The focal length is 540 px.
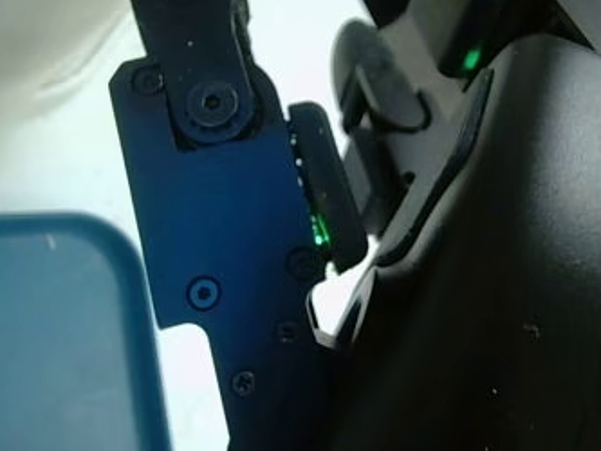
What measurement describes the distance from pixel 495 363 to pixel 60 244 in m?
0.23

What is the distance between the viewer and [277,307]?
73mm

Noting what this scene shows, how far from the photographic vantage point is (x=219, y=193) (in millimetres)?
75

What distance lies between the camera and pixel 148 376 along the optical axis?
0.869 ft

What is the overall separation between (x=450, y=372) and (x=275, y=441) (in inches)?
0.96

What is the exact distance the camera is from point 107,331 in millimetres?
259

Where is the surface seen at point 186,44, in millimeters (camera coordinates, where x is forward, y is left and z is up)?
(75, 16, 25)

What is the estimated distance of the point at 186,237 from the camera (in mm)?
75

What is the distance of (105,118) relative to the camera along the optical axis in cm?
28.8

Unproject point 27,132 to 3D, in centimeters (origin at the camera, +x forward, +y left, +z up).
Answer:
(25.7, 12.3, 4.3)

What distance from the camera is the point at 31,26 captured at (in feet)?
0.47

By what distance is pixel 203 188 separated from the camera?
0.07m

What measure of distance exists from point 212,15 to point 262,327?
0.142 ft

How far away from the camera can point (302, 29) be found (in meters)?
0.44

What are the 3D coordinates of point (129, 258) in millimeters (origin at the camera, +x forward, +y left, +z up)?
(267, 79, -15)

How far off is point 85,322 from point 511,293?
0.744 feet

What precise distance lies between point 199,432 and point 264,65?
0.805 feet

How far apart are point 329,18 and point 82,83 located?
0.27m
